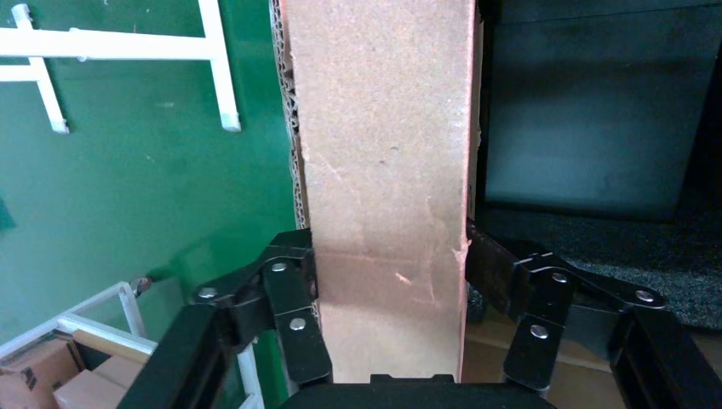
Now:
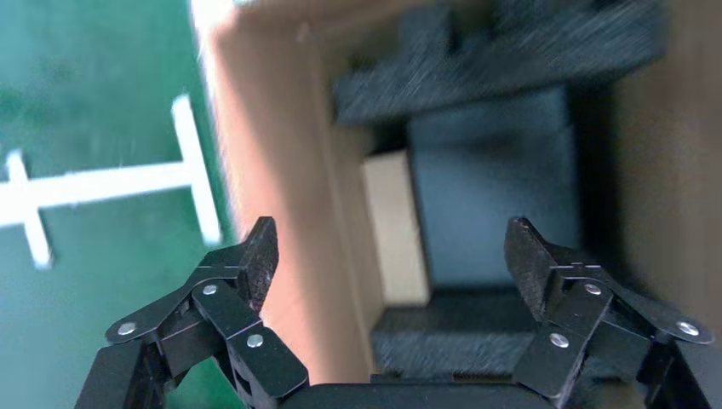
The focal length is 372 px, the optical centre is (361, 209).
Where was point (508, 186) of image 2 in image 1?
[616, 81]
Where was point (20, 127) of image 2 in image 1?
out of view
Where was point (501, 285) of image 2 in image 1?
[568, 204]
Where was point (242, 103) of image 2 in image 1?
out of view
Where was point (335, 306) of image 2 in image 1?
hidden
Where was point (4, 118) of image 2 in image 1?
out of view
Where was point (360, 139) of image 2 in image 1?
out of view
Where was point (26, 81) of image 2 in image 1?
out of view
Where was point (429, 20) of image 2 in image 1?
out of view
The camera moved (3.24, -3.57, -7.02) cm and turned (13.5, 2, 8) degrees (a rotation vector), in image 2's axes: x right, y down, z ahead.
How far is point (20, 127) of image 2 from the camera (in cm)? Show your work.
Match in image 1: out of view, so can't triangulate
Depth by eye ~ 58.9 cm
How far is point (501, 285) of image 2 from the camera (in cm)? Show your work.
Match in image 1: (568, 204)
Lens distortion: small
With the camera's turn undone = (568, 204) rotated by (-13.5, -2, -8) degrees = (558, 264)
Disparity in x = 558 - 501 = 57 px
Pixels from centre = 558 - 361 = 197 px
Depth = (focal length * move right - pixels from centre * move ahead) / disparity = (372 * 3.24 - 197 * (-7.02)) / 57 = (1205.28 - (-1382.94)) / 57 = 2588.22 / 57 = 45.4 cm
